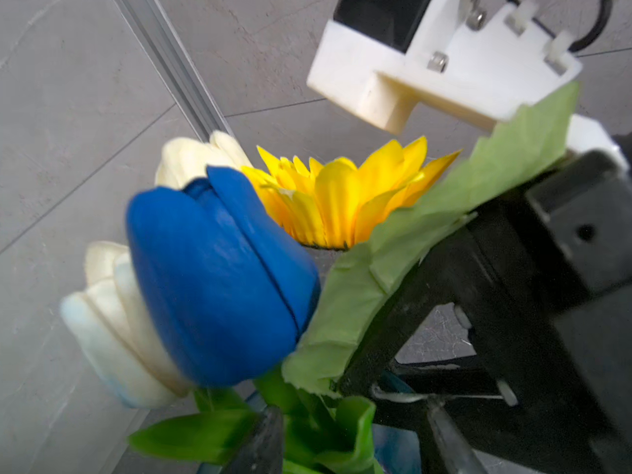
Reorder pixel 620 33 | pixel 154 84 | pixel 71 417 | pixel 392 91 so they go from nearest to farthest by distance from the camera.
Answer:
pixel 392 91
pixel 620 33
pixel 71 417
pixel 154 84

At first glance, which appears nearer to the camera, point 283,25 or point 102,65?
point 283,25

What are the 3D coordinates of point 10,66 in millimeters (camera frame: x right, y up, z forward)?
(-304, 160, 367)

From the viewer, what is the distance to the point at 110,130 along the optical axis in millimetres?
450

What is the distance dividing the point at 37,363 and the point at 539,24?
1.668 feet

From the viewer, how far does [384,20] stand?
0.303 feet

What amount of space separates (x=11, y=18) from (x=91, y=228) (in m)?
0.21

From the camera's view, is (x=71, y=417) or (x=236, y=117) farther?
(x=236, y=117)

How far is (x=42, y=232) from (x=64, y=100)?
0.463ft

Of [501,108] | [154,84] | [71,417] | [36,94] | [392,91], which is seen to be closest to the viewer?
[501,108]

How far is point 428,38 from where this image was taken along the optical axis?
0.09 metres

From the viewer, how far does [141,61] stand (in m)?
0.48

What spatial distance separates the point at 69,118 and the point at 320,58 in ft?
1.40

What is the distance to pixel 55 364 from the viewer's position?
0.41 m

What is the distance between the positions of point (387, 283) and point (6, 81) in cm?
45.7

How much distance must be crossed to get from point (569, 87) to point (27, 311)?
19.30 inches

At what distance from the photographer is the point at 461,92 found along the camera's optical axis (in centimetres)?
8.7

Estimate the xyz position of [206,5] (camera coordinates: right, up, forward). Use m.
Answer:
(-0.131, 0.265, 0.421)

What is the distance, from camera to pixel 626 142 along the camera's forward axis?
0.07 m

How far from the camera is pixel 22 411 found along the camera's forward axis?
38.1cm

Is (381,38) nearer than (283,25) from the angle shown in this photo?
Yes

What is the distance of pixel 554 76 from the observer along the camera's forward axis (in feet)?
0.29

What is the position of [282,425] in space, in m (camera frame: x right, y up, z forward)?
(-0.009, -0.050, 0.094)
